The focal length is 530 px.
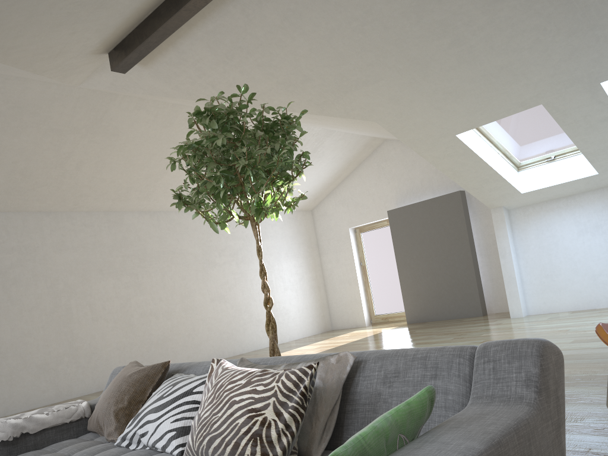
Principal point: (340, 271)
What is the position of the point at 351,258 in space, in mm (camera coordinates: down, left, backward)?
(-285, -233, -11432)

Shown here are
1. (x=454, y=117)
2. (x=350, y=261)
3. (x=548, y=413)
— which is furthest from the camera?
(x=350, y=261)

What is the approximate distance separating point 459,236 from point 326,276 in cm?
365

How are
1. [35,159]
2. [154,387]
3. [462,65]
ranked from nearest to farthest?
[154,387] < [462,65] < [35,159]

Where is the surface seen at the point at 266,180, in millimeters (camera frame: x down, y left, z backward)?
(-470, 380, -2725)

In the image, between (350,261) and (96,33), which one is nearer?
(96,33)

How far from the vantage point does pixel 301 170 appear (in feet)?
8.70

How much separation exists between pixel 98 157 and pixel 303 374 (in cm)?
674

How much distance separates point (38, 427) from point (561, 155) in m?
6.88

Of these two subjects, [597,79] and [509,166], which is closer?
[597,79]

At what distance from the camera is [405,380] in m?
1.64

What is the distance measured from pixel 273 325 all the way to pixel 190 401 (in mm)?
764

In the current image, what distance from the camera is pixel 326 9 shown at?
464cm

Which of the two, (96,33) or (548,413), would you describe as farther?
(96,33)

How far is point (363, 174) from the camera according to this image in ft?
36.1

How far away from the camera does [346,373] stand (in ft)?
5.72

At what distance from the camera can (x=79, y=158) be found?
7.09 metres

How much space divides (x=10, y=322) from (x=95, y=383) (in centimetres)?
148

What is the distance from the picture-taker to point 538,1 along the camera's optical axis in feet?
14.4

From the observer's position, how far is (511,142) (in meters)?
7.07

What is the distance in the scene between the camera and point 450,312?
960cm

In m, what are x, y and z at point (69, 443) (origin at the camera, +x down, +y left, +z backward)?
(0.82, 1.29, -2.51)

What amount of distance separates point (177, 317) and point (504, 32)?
6801mm
